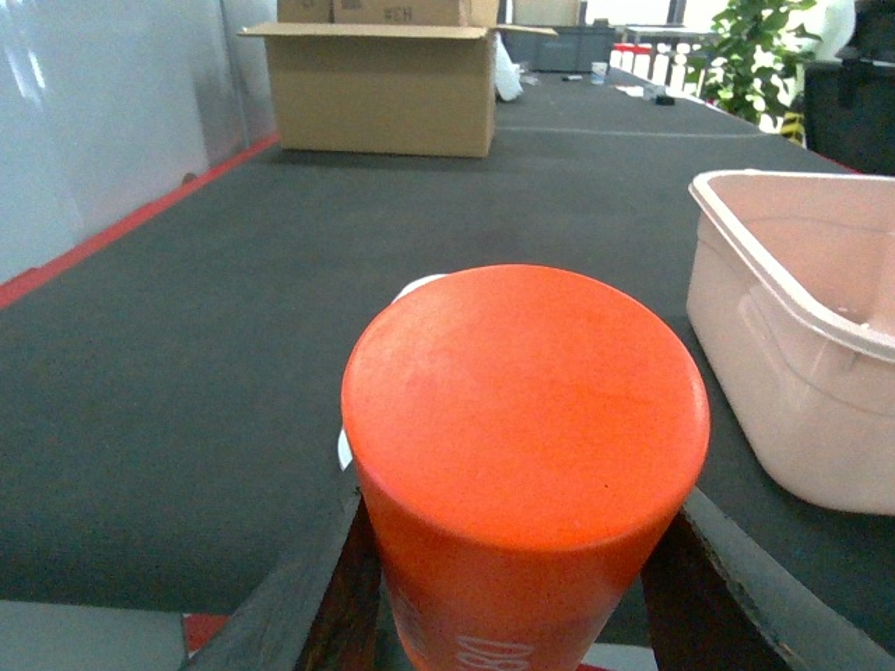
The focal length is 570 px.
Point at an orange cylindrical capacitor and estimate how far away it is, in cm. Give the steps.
Pixel: (525, 421)
Edge pixels: (357, 467), (702, 467)
Size in the image = 702 - 357 = 345 px
Physical size ≈ 4.0 cm
Depth = focal length × physical size / size in the image = 570 × 4.0 / 345 = 6.6 cm
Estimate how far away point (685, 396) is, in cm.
6.9
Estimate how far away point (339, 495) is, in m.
0.08
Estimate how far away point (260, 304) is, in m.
0.62
